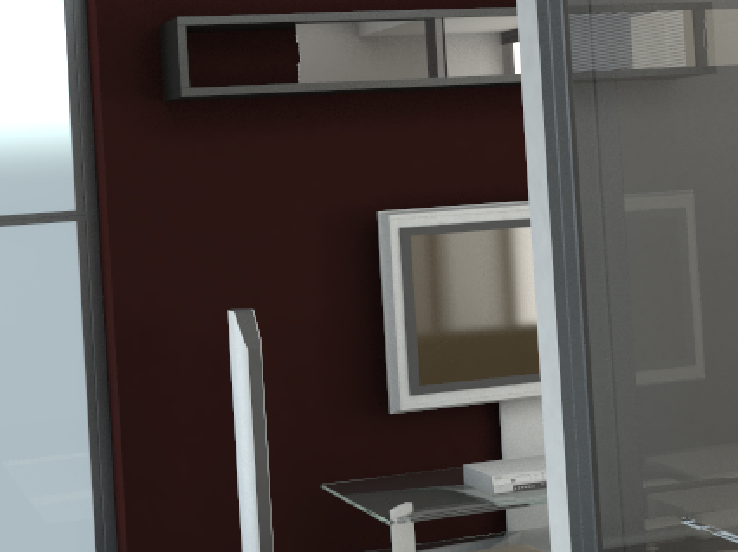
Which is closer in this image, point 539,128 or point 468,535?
point 539,128

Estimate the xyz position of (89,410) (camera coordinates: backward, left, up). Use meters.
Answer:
(-6.14, 1.12, -0.54)

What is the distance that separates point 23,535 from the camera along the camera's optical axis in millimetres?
6076

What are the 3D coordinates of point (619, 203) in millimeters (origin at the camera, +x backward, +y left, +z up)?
(-1642, -264, 78)

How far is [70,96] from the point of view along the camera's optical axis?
19.8 ft

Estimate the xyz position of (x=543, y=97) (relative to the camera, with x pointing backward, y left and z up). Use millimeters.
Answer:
(-1771, -200, 206)

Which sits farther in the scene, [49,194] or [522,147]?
[522,147]

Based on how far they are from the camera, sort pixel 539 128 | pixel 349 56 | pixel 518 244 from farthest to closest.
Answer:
pixel 518 244
pixel 349 56
pixel 539 128

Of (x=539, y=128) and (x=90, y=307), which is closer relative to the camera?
(x=539, y=128)

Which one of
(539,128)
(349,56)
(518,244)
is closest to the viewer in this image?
(539,128)

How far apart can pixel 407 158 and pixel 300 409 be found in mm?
1114

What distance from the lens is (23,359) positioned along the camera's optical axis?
6042 mm

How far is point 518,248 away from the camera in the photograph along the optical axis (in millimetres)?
6318

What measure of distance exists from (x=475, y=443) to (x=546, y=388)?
471 cm

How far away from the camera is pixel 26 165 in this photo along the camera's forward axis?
6006 millimetres

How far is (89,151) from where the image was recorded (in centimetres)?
608

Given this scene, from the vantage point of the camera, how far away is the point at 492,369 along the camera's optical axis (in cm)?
630

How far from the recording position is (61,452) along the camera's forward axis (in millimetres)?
6113

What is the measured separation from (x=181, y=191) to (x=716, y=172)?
184 inches

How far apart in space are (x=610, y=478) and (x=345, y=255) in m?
4.57

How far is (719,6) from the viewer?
1434 millimetres

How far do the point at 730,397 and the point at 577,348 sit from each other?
287mm

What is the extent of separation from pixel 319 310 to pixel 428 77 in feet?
3.41
